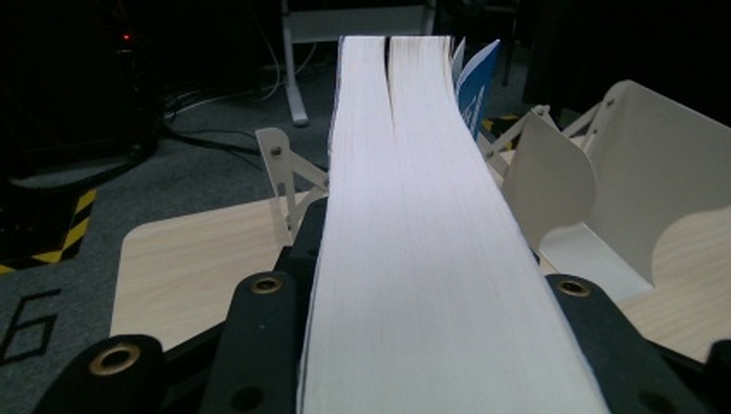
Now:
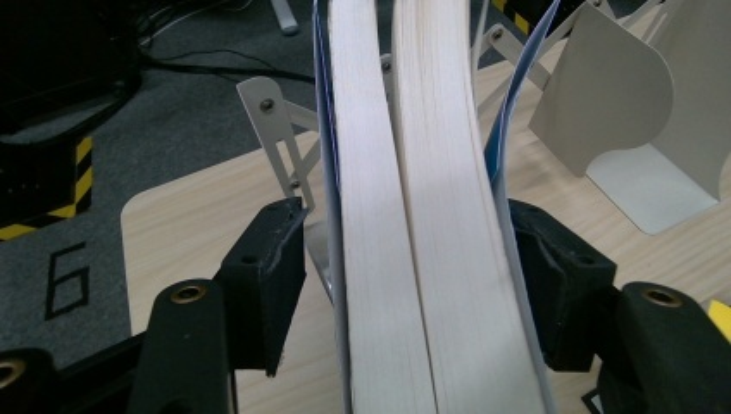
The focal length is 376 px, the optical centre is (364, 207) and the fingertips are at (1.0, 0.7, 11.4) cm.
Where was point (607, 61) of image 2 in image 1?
[548, 156]
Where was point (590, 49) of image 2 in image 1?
[536, 146]
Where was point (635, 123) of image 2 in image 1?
[571, 204]
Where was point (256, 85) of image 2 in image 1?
[270, 134]
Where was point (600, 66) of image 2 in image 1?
[544, 159]
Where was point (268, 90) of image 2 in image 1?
[279, 139]
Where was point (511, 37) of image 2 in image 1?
[481, 136]
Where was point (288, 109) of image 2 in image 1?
[292, 158]
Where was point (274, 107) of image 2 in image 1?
[282, 154]
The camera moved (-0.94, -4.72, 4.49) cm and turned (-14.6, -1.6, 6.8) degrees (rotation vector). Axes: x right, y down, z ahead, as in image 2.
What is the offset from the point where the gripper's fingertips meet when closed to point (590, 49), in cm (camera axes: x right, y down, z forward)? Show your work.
Match in image 1: (536, 146)
Lens distortion: small
With the camera's turn undone = (536, 146) rotated by (14.6, 1.6, -6.8) degrees = (549, 16)
Shift in x = 549 − 590 = -41 px
Pixels from centre = 549 − 364 = 185 px
Depth = (focal length × move right − pixels from centre × move ahead) / shift = (376 × (-0.94) − 185 × 4.49) / (-41) = (-353.44 − 830.65) / (-41) = -1184.09 / (-41) = 28.9 cm
Right of the camera ≈ 17.6 cm
Down from the camera ≈ -12.3 cm
Offset = (right, down, depth) − fingertips = (17.6, -12.3, 28.9) − (1.0, 0.7, 11.4) = (16.6, -13.0, 17.5) cm
Between the fingers? no
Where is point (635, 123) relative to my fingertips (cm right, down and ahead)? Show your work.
Match in image 1: (571, 204)
Lens distortion: small
With the camera's turn undone = (571, 204) rotated by (14.6, 1.6, -6.8) degrees = (587, 78)
Shift in x = 587 − 635 = -48 px
Pixels from centre = 587 − 364 = 223 px
Depth = (focal length × move right − pixels from centre × move ahead) / shift = (376 × (-0.94) − 223 × 4.49) / (-48) = (-353.44 − 1001.27) / (-48) = -1354.71 / (-48) = 28.2 cm
Right of the camera ≈ 20.6 cm
Down from the camera ≈ -6.4 cm
Offset = (right, down, depth) − fingertips = (20.6, -6.4, 28.2) − (1.0, 0.7, 11.4) = (19.6, -7.1, 16.8) cm
Between the fingers? no
